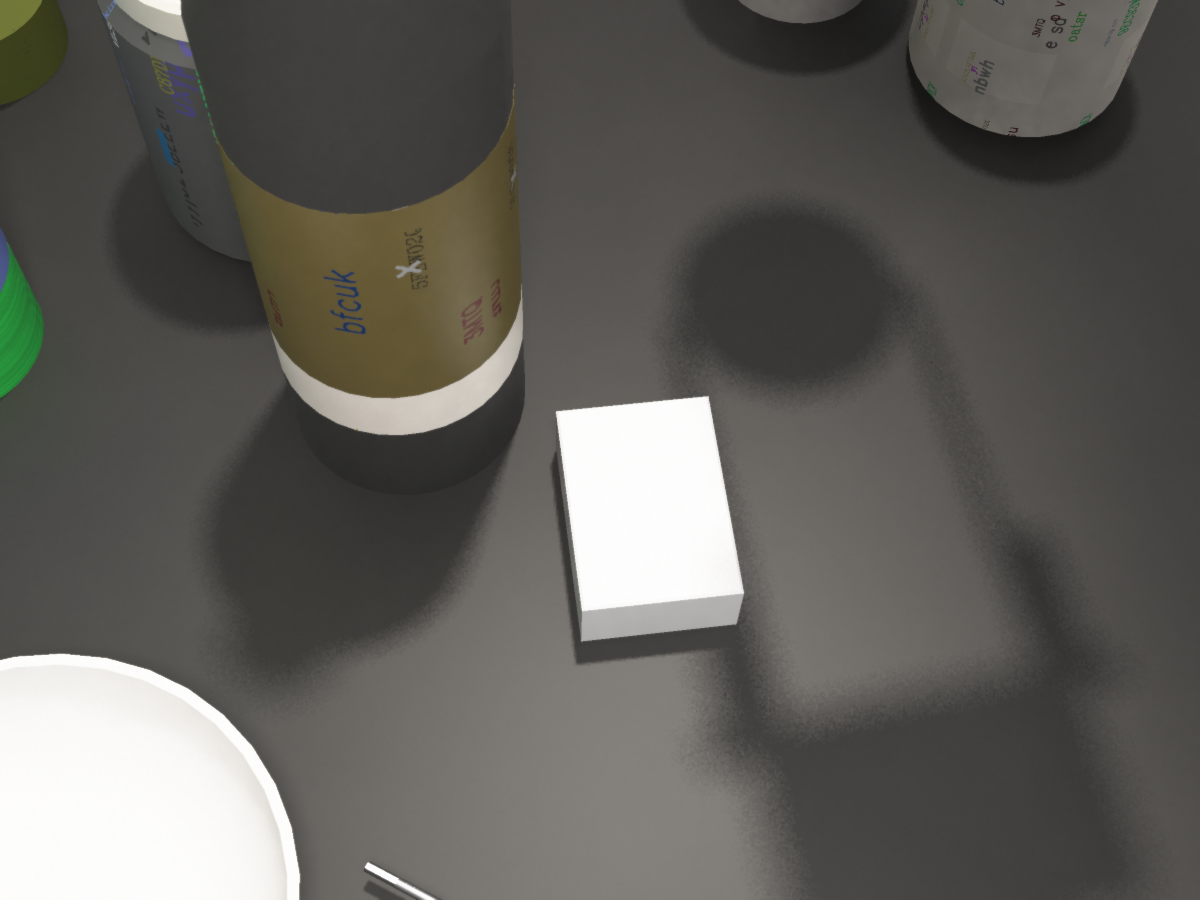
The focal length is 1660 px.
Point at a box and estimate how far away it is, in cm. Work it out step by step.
Position in the image: (647, 519)
Endpoints: (634, 404), (664, 631)
Span in the image = sqrt((664 - 634)^2 + (631 - 404)^2) = 229 px
Physical span: about 7.1 cm
Distance from the camera = focal length * physical span / span in the image = 1660 * 7.1 / 229 = 51.5 cm
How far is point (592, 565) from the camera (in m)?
0.492
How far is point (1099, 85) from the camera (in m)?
0.580
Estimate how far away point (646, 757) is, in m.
0.491
